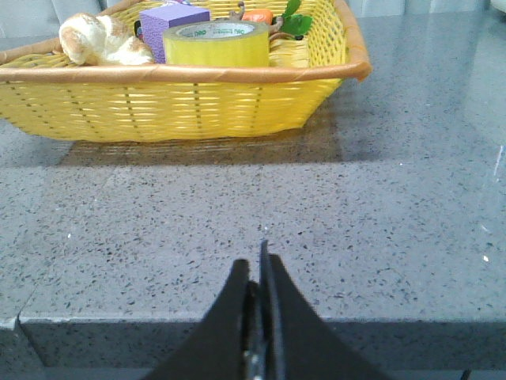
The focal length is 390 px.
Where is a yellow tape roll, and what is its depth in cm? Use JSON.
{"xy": [217, 43], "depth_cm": 36.0}
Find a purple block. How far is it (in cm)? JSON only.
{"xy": [164, 24], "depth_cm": 43.0}
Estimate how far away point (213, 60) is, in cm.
36.5
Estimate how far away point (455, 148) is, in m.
0.287
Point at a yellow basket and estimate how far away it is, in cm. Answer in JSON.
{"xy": [183, 104], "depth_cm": 26.2}
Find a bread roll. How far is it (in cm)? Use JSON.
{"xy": [96, 41], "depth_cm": 39.1}
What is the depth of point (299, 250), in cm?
20.8
